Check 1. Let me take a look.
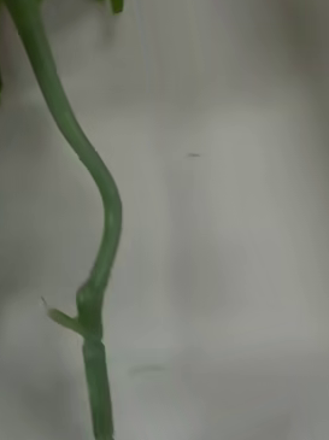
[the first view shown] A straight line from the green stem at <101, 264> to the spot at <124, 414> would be 5 cm long.
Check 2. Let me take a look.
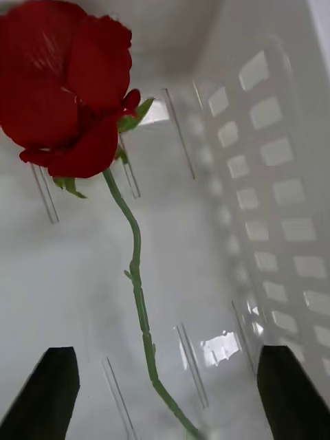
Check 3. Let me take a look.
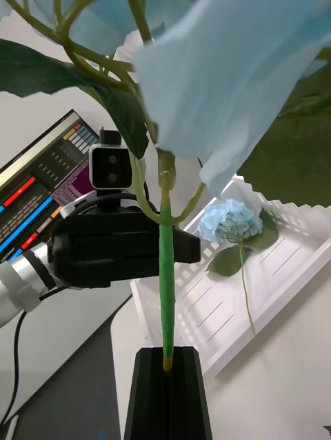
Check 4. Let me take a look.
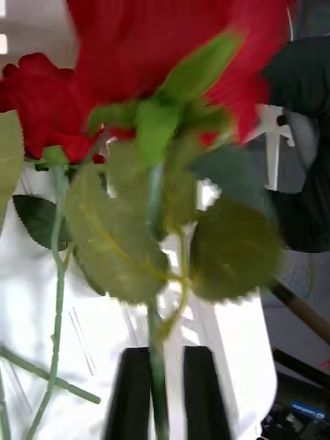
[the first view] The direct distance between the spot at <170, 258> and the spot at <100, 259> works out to 2 cm.
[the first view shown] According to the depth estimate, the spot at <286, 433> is 16 cm from the camera.
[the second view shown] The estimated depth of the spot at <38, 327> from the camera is 18 cm.
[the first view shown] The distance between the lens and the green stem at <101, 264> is 14 cm.
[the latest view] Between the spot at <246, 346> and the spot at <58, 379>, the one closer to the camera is the spot at <58, 379>.
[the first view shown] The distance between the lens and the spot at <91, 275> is 14 cm.
